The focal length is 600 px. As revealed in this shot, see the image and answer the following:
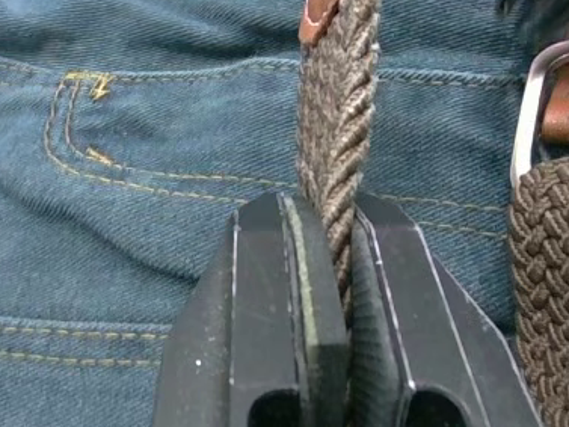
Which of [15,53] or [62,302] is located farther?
[15,53]

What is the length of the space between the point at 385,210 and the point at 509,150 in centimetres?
6.5

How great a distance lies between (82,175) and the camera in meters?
0.155

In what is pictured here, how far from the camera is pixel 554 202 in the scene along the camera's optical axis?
0.355 ft

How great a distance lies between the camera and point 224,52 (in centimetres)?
17.3

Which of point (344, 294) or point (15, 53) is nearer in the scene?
point (344, 294)

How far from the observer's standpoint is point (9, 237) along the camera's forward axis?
0.504ft

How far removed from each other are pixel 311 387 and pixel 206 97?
0.113 m

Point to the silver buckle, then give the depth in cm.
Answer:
(525, 132), 12.8 cm

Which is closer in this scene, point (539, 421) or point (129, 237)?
point (539, 421)

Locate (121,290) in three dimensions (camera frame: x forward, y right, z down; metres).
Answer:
(0.137, -0.038, 0.017)

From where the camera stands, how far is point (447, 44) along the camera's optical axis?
0.152m

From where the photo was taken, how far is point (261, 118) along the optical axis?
150 millimetres

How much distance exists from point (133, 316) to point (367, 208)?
0.073m

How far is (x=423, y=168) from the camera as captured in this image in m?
0.136

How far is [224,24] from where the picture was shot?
175 millimetres

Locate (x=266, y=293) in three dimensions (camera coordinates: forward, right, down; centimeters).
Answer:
(6.6, -0.2, 0.9)

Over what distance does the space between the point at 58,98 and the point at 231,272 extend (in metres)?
0.131
